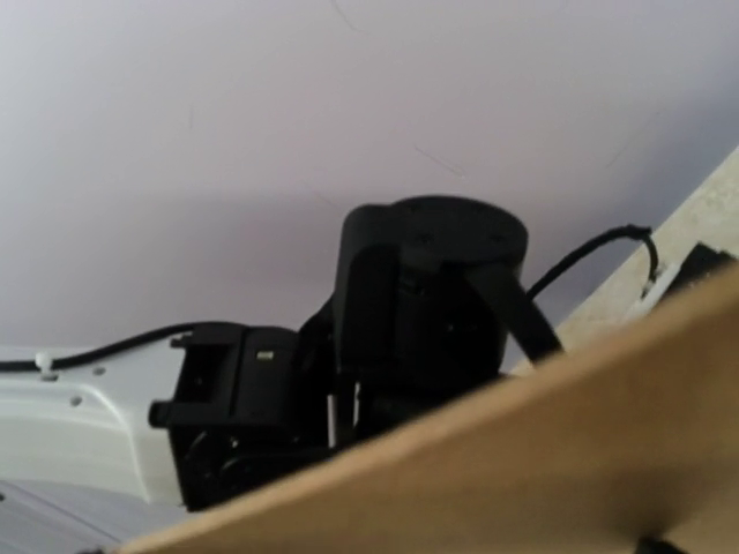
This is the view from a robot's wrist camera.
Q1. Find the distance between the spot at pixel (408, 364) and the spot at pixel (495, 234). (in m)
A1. 0.058

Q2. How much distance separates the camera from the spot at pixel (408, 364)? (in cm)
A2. 22.0

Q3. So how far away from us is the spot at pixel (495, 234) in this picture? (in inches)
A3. 8.4

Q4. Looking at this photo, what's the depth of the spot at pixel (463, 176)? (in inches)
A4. 18.3

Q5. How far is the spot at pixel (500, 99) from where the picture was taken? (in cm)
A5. 43.8

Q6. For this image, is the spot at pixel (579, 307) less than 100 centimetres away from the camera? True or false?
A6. True.

